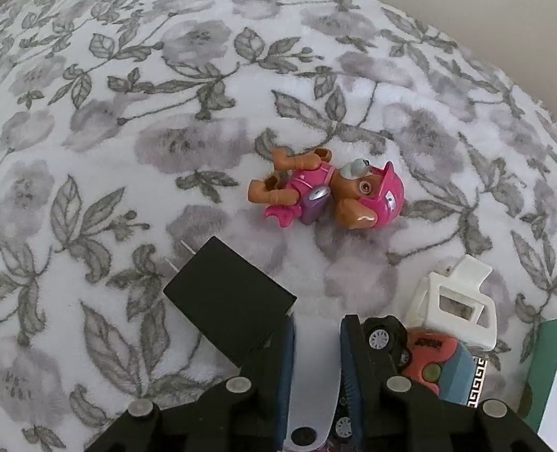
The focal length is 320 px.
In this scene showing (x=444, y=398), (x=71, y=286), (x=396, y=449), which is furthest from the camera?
(x=71, y=286)

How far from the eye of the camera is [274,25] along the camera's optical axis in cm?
25.4

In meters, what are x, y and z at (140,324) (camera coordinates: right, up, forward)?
(-0.076, -0.052, 0.156)

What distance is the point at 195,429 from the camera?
0.200ft

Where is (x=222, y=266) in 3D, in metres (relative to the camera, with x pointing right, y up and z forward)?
(-0.026, -0.019, 0.145)

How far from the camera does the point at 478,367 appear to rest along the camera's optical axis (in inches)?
5.65

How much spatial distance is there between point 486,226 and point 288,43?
219mm

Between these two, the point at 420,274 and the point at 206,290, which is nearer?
the point at 206,290

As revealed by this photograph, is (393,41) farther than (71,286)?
Yes

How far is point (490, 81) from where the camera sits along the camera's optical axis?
26.3 cm

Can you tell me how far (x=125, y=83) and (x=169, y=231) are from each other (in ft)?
0.453

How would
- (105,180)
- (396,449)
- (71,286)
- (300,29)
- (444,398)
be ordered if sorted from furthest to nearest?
(300,29)
(105,180)
(71,286)
(444,398)
(396,449)

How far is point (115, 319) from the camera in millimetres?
155

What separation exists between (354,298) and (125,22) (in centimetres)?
33.0

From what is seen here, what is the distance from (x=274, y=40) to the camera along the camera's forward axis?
0.244 metres

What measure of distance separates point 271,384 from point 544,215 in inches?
10.42

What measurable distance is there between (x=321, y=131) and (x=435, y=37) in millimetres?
217

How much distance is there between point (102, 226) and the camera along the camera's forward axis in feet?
0.567

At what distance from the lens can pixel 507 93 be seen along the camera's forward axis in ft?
0.855

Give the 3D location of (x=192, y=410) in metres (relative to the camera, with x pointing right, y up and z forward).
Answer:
(-0.024, -0.047, 0.071)

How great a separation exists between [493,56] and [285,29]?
266 millimetres

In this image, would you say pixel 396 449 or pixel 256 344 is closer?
pixel 396 449

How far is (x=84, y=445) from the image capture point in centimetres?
12.4
